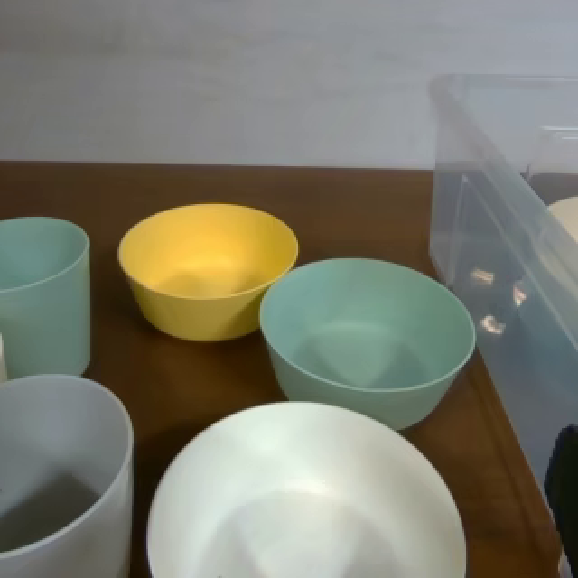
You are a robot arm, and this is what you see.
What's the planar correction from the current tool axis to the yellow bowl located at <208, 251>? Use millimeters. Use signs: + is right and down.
[-52, 123]
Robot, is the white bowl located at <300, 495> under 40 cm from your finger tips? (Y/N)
Y
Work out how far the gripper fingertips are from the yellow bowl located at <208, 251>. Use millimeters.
357
